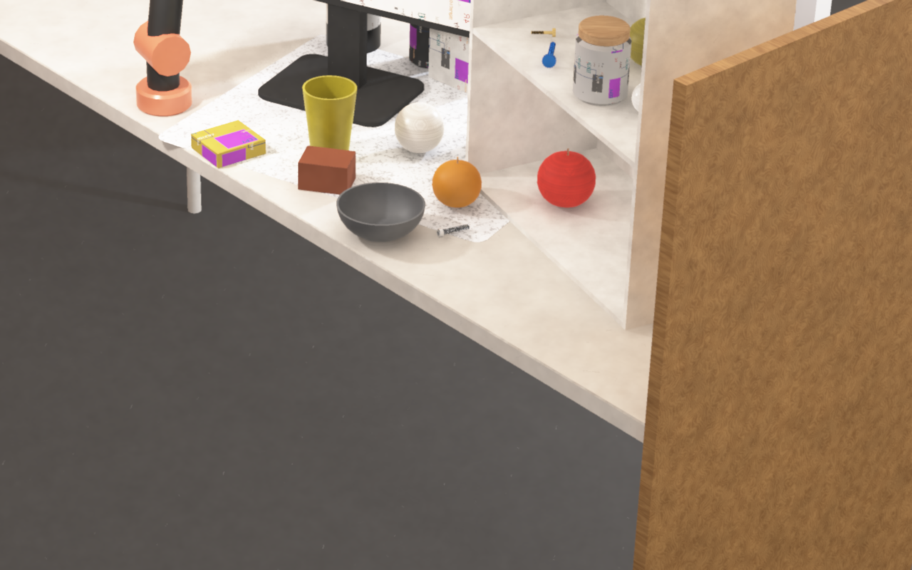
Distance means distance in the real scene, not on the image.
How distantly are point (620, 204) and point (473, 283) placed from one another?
302 millimetres

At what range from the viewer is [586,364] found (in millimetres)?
3057

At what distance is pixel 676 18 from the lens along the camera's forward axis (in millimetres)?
2920

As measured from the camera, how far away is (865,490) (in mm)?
3335

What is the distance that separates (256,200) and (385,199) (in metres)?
0.197

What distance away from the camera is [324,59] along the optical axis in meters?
3.775

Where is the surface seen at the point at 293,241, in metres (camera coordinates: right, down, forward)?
(-0.337, -0.091, 4.987)

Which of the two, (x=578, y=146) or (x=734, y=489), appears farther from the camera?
(x=578, y=146)

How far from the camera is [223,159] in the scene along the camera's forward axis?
3.475 metres

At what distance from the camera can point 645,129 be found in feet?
9.780

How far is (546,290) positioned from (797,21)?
1.981 m

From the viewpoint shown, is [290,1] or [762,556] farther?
[290,1]

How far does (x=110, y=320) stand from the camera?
470.1 cm

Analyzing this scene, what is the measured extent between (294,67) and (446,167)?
0.480 metres

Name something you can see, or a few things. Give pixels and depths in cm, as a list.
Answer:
- monitor (351, 56): 366.6 cm
- bolt (452, 230): 332.5 cm

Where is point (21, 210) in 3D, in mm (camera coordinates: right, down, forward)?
(-917, -157, 5065)

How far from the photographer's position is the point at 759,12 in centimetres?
297.7

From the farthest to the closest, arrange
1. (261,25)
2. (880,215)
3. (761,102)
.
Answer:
(261,25)
(880,215)
(761,102)
